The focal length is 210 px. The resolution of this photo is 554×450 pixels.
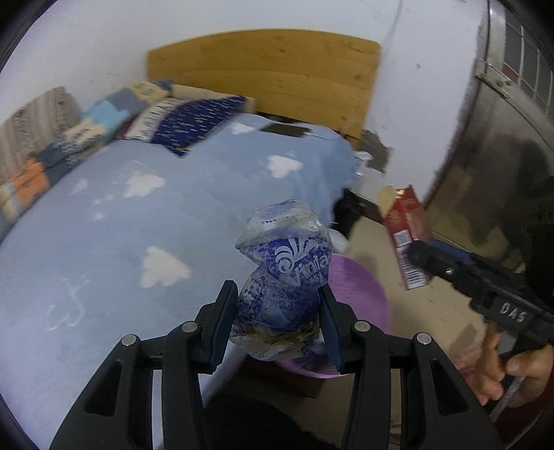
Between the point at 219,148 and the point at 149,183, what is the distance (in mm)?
237

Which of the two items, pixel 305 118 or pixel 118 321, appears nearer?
pixel 118 321

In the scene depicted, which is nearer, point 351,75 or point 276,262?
point 276,262

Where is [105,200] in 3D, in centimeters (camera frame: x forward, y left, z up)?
(43.6, 46.5, 8.5)

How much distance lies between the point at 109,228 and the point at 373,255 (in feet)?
3.044

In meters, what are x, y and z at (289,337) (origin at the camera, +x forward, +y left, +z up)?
(0.094, -0.007, -0.051)

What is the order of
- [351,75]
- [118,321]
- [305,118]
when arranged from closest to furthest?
[118,321] → [351,75] → [305,118]

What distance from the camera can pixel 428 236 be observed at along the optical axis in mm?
139

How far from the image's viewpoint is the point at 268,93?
742 mm

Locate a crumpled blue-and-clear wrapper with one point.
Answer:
[284, 277]

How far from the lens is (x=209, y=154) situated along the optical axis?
582 mm

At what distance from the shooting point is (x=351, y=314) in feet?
0.272

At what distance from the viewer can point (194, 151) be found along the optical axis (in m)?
0.601

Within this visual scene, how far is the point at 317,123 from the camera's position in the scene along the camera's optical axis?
739 mm

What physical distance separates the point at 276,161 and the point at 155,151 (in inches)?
17.03

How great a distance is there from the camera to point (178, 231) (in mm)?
381

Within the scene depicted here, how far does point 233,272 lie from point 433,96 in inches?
35.32

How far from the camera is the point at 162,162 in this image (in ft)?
1.845
